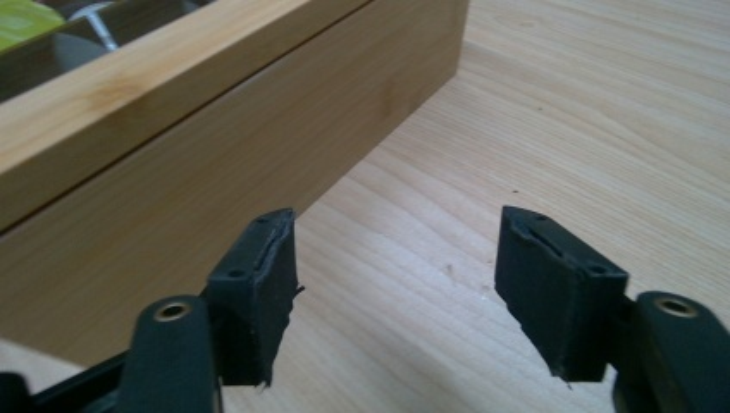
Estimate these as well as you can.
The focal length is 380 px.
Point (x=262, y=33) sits 106 mm from the camera.
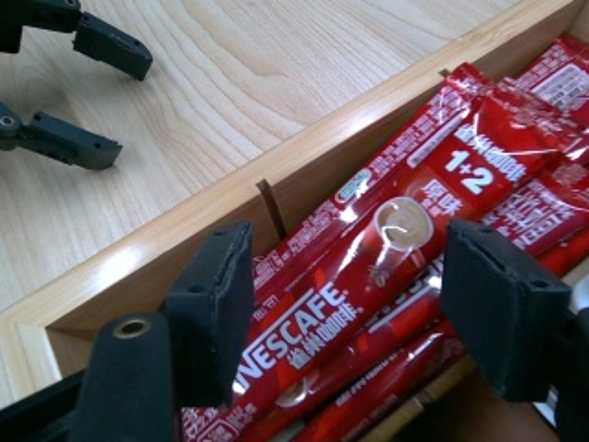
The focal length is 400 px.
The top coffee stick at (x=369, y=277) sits 108 mm from the camera.
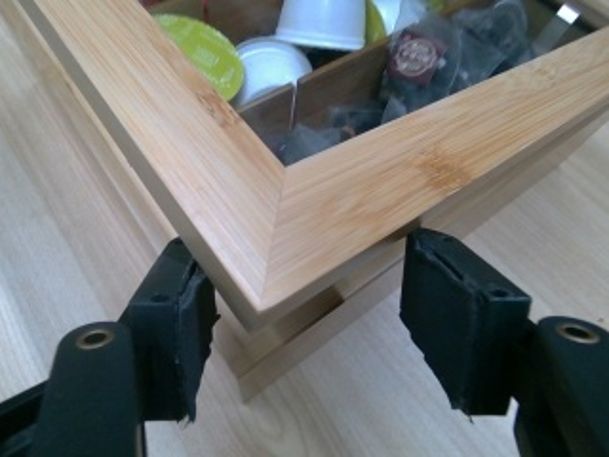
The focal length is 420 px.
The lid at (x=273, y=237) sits 79 mm from the camera.
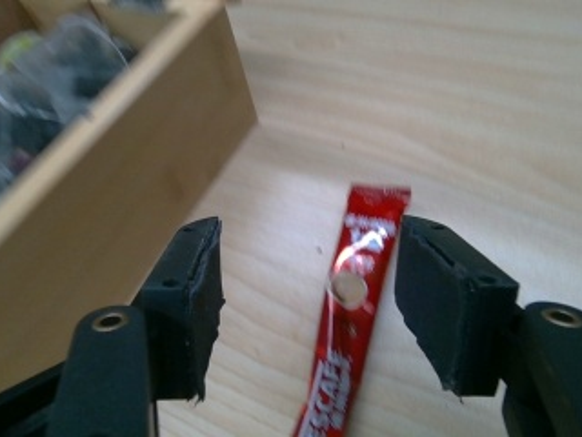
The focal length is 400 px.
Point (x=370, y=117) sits 224 mm from the camera.
